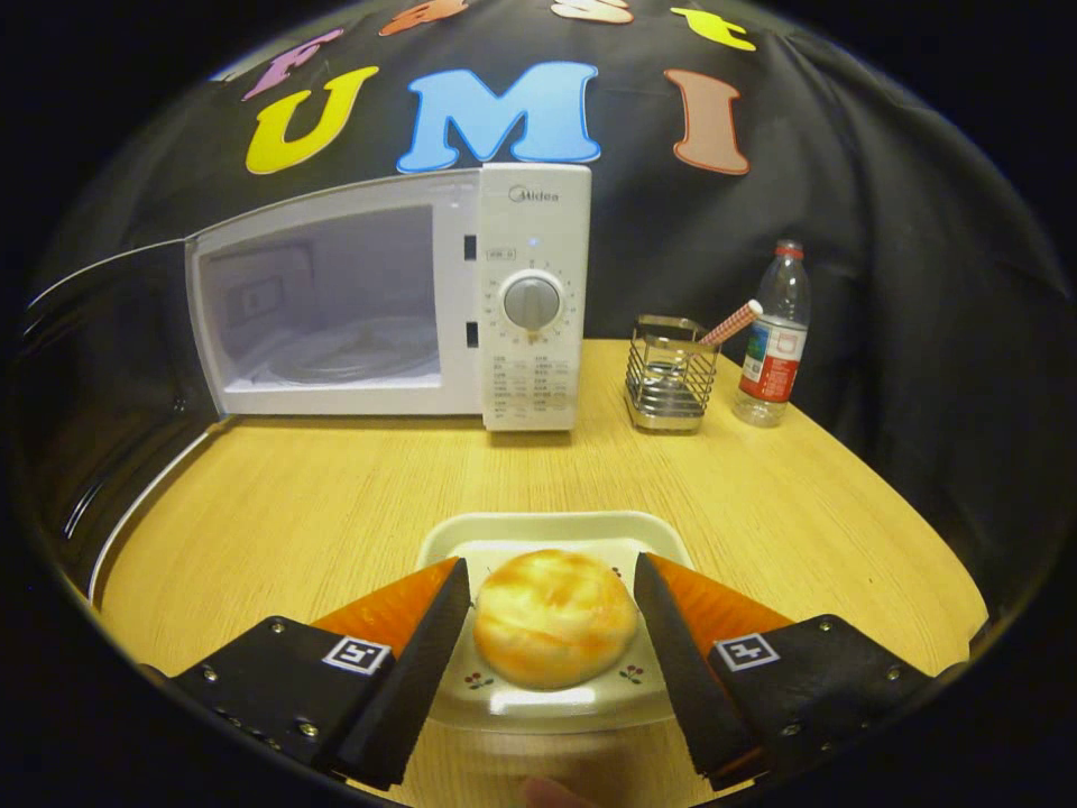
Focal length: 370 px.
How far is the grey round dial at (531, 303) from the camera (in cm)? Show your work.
Actual size ~ 4.0 cm
Opposite edges: (503, 303), (560, 303)
Apparent size = 560 - 503 = 57 px
Depth = focal length * actual size / apparent size = 370 * 4.0 / 57 = 26.0 cm
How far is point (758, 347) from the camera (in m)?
0.32
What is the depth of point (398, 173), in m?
0.44
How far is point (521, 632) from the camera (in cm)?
11.2
